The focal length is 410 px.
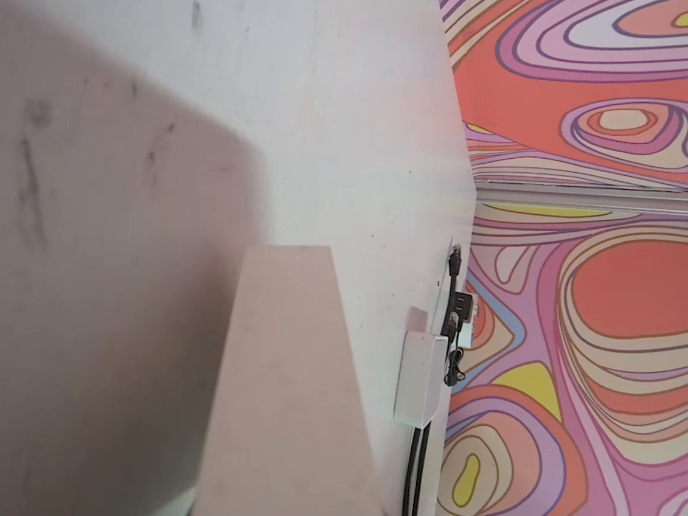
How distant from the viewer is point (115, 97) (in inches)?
2.74

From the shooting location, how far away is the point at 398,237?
28.8cm

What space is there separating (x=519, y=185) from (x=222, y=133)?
2.764ft

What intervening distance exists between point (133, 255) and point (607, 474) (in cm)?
89.5

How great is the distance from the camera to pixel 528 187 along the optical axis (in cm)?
85.0

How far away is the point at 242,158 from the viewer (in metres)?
0.109

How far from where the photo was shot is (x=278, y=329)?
0.076m

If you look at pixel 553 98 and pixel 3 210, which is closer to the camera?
pixel 3 210

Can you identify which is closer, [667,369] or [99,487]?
[99,487]

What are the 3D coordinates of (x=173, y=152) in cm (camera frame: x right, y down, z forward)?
(-3.8, -2.2, 8.5)

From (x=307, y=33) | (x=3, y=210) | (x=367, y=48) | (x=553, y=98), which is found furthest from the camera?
(x=553, y=98)

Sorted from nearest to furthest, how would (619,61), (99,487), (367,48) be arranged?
(99,487), (367,48), (619,61)

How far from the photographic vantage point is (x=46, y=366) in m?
0.064

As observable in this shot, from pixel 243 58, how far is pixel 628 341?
0.859 m

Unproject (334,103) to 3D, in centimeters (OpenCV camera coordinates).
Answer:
(-0.5, -5.8, 16.3)

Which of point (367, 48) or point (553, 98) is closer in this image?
point (367, 48)

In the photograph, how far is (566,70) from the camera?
472 millimetres

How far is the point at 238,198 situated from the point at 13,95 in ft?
0.197

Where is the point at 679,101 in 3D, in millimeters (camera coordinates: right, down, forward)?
(371, -167, 519)

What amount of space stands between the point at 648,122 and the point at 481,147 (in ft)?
0.666

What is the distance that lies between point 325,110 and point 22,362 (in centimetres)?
12.6

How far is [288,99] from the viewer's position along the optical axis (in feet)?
0.419

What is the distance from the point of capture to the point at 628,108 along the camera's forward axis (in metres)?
0.539
